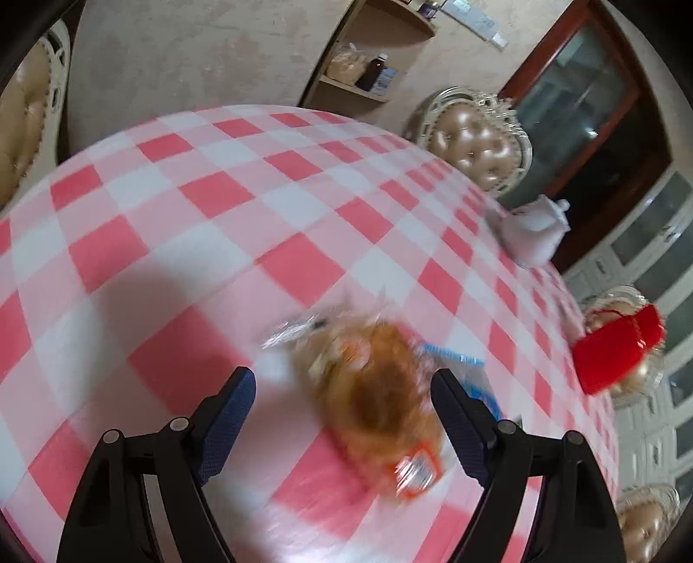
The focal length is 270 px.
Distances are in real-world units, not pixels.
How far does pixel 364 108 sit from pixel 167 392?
1.124 metres

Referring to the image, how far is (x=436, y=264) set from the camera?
0.290m

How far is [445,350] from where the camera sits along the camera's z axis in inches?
8.70

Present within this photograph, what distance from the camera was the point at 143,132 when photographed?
208mm

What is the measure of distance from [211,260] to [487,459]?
18.9 centimetres

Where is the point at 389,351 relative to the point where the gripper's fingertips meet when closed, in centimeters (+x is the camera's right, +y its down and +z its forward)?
(2.5, -0.6, 0.7)

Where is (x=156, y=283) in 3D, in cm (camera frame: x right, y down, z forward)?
(-11.9, -0.9, 14.2)

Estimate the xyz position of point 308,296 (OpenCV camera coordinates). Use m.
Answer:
(-0.024, -0.001, 0.190)

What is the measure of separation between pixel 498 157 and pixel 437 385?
3.902 feet

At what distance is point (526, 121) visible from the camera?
0.954 meters

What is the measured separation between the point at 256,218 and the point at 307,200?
64mm

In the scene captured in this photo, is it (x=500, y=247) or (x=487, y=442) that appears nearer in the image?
(x=487, y=442)

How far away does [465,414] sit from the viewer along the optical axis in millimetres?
78

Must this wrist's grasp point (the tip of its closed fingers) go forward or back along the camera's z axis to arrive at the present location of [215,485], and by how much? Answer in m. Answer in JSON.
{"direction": "back", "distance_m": 0.032}

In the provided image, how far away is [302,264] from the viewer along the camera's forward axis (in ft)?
0.669

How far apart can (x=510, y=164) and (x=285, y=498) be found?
4.227 feet

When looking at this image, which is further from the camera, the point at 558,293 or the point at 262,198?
the point at 558,293

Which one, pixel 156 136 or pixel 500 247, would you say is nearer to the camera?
pixel 156 136

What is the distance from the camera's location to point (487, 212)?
1.714 ft

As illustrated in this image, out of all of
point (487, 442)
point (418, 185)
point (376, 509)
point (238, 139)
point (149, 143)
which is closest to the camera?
point (487, 442)

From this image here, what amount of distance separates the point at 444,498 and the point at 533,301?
390mm

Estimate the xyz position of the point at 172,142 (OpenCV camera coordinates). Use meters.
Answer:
(-0.190, -0.173, 0.217)

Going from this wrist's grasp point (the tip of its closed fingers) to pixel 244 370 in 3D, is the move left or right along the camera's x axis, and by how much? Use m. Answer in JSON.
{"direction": "left", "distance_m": 0.040}

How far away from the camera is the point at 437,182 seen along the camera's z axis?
18.36 inches

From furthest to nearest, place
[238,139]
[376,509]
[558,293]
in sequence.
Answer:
[558,293] > [238,139] > [376,509]

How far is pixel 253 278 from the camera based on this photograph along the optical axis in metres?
0.178

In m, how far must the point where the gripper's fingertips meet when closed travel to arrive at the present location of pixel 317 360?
0.018
